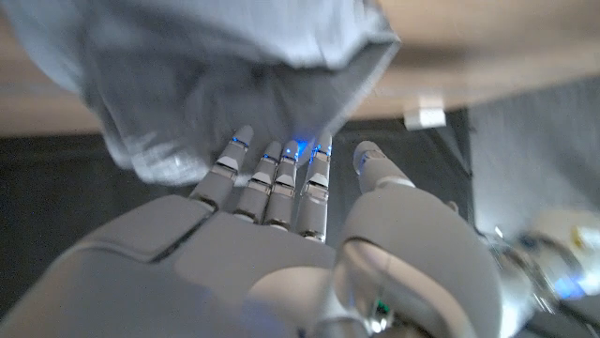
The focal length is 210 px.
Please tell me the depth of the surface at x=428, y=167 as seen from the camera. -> Approximately 860 mm
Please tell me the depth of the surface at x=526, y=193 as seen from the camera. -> Approximately 1491 mm
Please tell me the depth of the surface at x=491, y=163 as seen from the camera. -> Approximately 1642 mm
